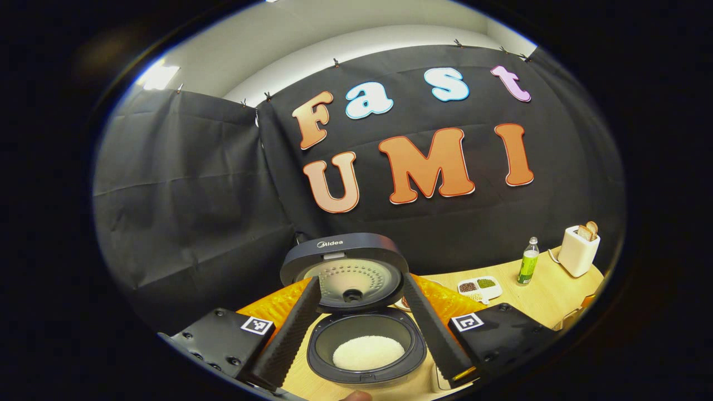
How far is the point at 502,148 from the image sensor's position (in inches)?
20.56

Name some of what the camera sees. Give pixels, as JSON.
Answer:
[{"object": "cooker", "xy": [365, 357]}]

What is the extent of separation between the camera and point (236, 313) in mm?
63

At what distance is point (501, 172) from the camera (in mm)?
545

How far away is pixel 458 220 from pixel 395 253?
0.56 metres

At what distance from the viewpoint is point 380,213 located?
0.82m

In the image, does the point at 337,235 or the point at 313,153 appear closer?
the point at 337,235

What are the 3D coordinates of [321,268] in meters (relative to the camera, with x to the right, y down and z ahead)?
(-0.060, 0.125, 0.279)

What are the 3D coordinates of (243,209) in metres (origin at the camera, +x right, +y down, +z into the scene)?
(-0.577, 0.035, 0.777)

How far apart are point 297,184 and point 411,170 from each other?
0.69 metres

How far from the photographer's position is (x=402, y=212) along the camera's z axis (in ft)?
2.52

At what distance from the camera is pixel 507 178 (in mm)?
537

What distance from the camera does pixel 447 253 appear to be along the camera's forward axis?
0.71m

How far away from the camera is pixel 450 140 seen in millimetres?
610

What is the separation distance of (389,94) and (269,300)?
0.89 m

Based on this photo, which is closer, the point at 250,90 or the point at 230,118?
the point at 230,118

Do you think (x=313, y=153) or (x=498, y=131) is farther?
(x=313, y=153)

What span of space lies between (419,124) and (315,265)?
2.321 ft
